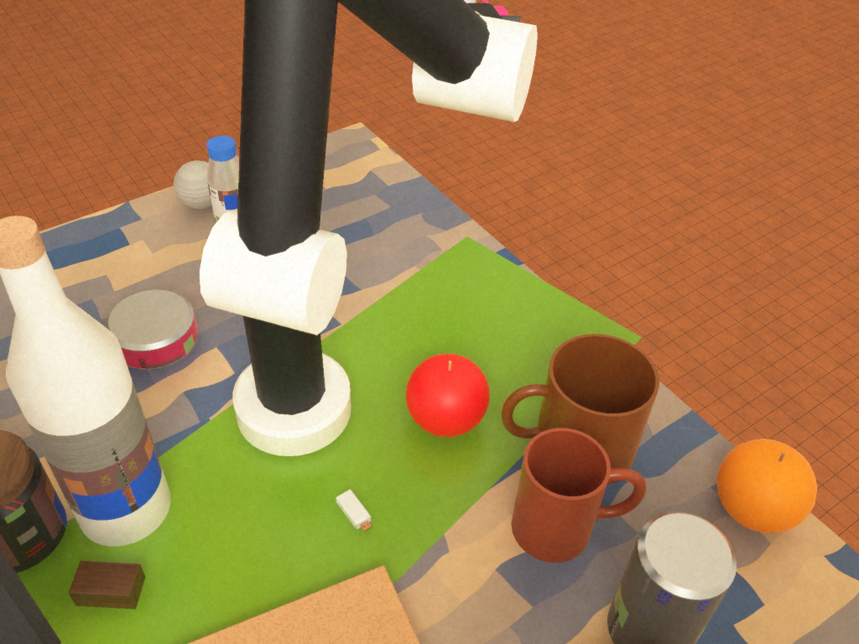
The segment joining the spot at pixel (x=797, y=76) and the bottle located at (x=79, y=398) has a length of two thousand nine hundred sixty-eight millimetres.
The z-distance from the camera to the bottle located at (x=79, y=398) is five hundred sixty millimetres.
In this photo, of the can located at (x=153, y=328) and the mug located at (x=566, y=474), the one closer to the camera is the mug.
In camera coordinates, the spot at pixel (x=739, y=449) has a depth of seven hundred four millimetres.
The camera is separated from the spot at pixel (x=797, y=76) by two thousand nine hundred thirty-five millimetres.
